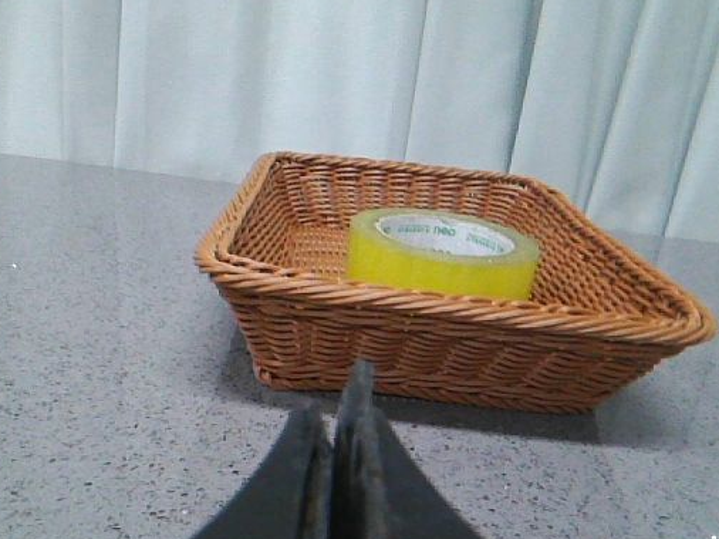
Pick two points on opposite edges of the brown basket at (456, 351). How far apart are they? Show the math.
Physical size: about 23.8 cm
Edges: (196, 262), (705, 307)
Size in pixels = sqrt((705 - 196)^2 + (307 - 262)^2) = 511 px
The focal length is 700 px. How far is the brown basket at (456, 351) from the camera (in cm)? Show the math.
Depth = focal length * physical size / size in pixels = 700 * 23.8 / 511 = 32.6 cm
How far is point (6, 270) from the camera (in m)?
0.447
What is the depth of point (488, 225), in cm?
44.0
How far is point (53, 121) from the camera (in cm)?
75.5
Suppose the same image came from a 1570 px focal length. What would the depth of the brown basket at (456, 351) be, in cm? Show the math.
Depth = focal length * physical size / size in pixels = 1570 * 23.8 / 511 = 73.1 cm
